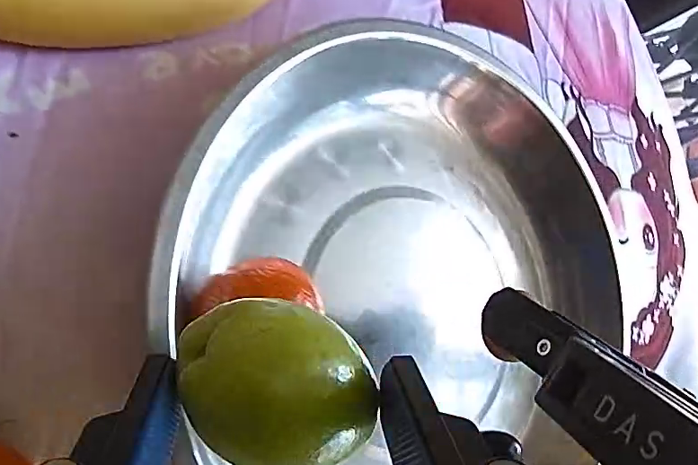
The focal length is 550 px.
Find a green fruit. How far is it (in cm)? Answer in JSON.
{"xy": [275, 388], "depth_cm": 10.7}
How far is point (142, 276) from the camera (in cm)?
17.6
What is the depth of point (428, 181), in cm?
24.0
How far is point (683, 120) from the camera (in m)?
0.94
